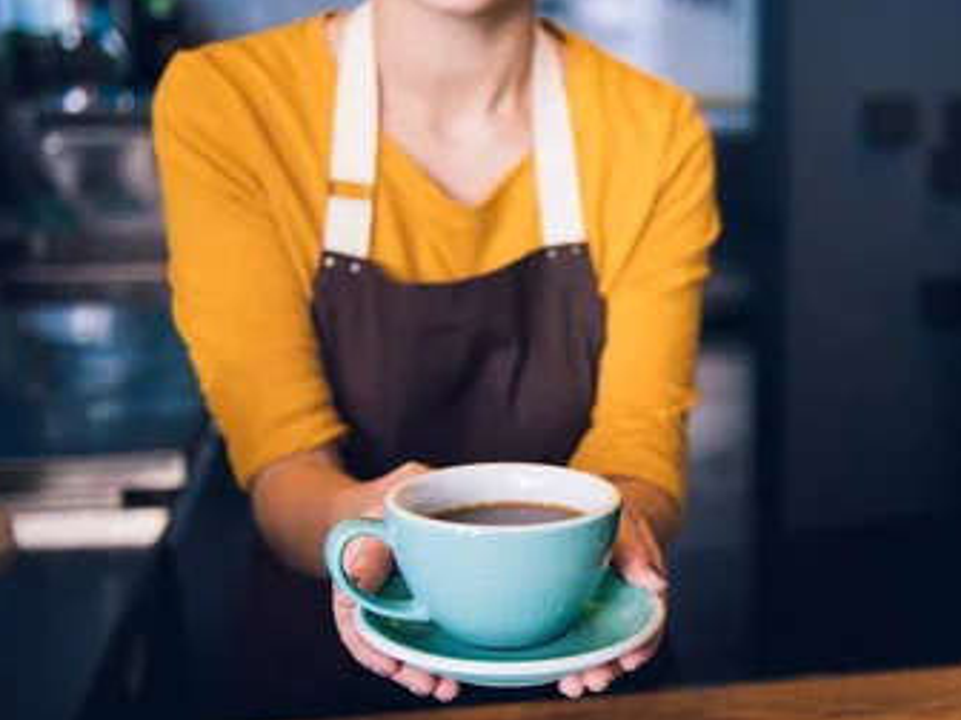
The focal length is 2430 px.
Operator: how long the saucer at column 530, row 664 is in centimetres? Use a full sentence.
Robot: The true length of the saucer at column 530, row 664, not its pixel size, is 13.4 centimeters.
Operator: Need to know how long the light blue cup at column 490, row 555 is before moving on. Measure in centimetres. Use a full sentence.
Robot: Taking its longest dimension, the light blue cup at column 490, row 555 measures about 13.2 centimeters.
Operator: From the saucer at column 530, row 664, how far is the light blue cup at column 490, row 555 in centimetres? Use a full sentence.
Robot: A string stretched from the saucer at column 530, row 664 to the light blue cup at column 490, row 555 would measure 5.3 centimeters.
